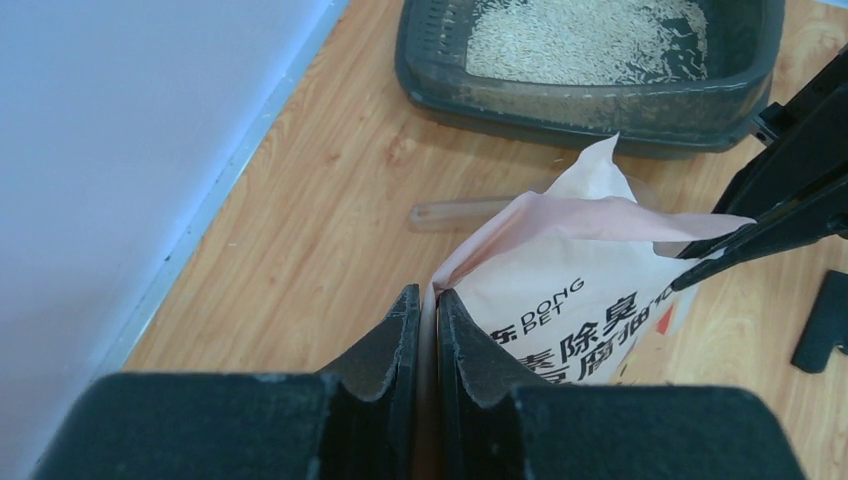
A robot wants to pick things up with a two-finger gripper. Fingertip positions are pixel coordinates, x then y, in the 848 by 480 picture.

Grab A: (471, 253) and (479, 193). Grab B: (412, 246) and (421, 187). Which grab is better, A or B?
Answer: B

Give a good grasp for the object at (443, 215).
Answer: [[435, 192], [445, 230]]

